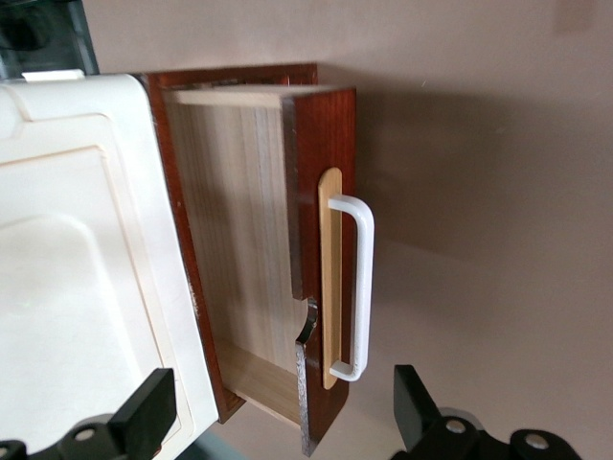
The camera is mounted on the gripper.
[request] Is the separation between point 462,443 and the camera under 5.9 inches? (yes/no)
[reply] Yes.
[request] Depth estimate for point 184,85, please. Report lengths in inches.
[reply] 10.8
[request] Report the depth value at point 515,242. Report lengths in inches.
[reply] 13.7
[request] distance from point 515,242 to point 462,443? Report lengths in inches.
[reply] 11.8
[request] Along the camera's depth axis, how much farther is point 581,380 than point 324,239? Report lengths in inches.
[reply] 3.7
